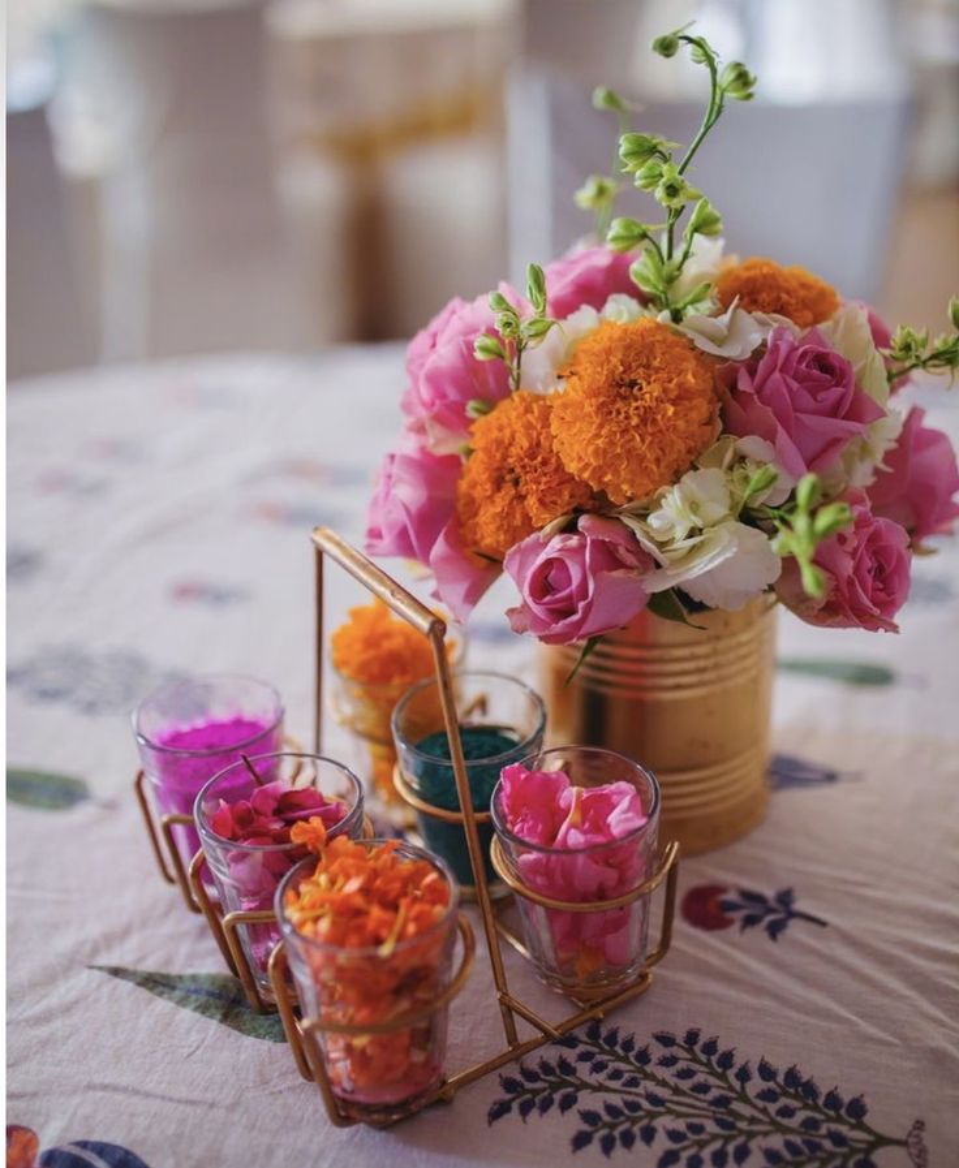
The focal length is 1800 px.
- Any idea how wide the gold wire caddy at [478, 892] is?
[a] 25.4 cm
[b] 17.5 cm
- [b]
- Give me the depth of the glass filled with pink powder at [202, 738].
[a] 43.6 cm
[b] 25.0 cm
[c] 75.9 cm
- [c]
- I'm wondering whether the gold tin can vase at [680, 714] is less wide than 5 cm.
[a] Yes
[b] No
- [b]
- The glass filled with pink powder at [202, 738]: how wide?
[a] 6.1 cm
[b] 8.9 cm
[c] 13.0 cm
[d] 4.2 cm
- [a]
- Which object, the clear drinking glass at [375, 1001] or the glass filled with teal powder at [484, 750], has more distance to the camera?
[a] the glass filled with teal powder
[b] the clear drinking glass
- [a]
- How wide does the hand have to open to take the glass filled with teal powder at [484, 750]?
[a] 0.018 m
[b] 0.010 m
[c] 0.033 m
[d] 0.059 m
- [d]
